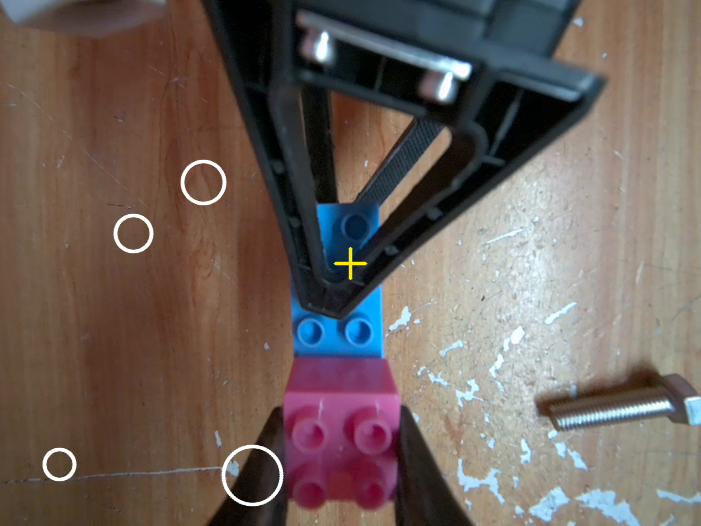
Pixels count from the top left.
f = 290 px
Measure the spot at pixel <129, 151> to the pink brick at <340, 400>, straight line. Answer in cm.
19.7
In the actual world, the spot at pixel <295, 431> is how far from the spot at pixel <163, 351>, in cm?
15.8
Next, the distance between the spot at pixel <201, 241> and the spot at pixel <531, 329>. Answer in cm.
20.3
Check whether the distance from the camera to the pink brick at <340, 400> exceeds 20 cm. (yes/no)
No
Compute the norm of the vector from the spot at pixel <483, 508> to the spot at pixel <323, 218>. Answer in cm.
20.0
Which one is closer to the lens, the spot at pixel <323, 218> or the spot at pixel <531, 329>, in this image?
spot at pixel <323, 218>
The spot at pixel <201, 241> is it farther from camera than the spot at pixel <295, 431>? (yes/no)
Yes
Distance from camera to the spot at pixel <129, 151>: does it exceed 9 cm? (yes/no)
Yes
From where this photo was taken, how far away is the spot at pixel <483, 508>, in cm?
18.7
